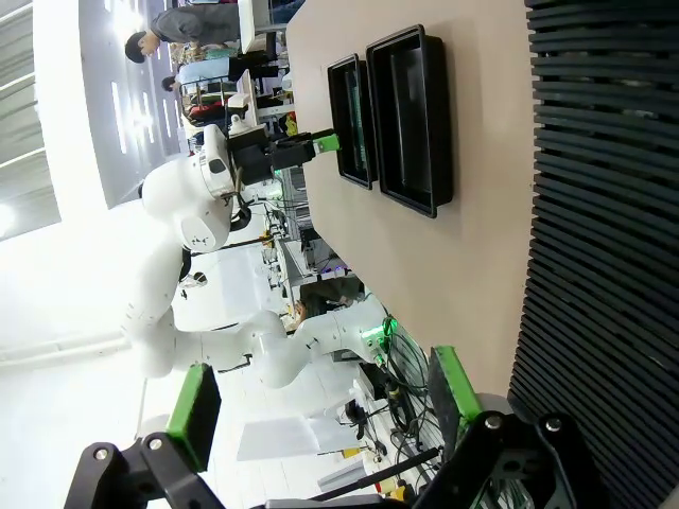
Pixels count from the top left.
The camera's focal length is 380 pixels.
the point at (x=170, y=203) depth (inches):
22.7
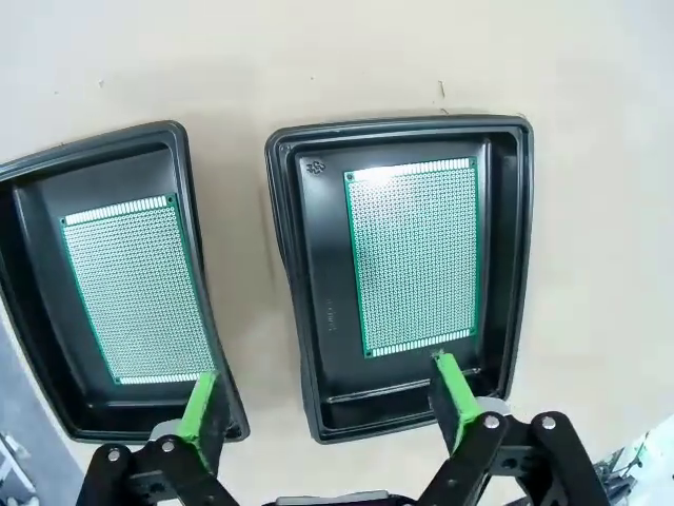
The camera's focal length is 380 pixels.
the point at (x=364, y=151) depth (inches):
7.8
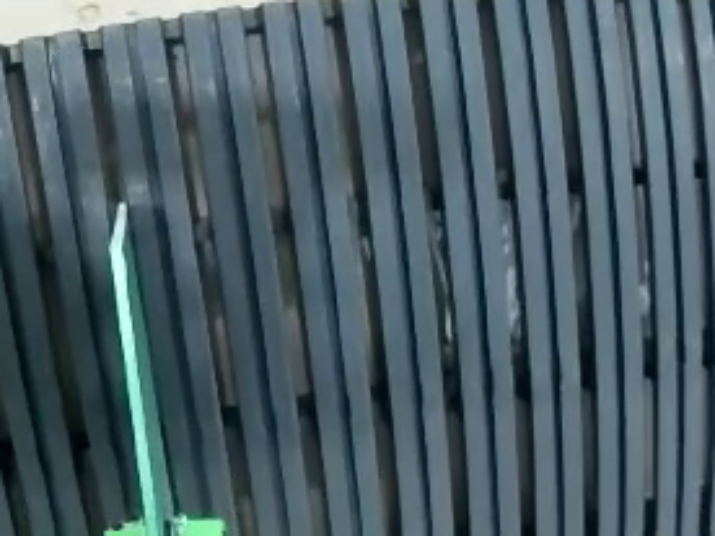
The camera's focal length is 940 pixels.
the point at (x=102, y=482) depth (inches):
7.4
